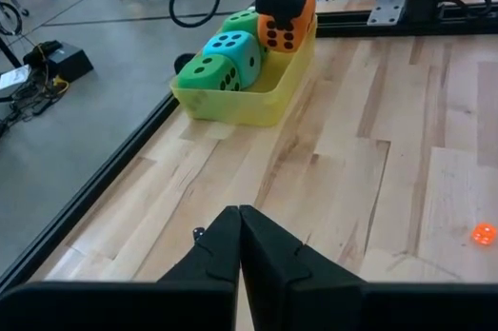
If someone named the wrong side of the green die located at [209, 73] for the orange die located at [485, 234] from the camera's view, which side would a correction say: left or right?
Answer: right
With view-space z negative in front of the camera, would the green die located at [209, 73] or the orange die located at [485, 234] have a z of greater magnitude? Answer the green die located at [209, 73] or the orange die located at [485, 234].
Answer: the green die
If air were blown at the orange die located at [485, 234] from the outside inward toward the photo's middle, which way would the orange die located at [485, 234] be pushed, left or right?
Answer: left
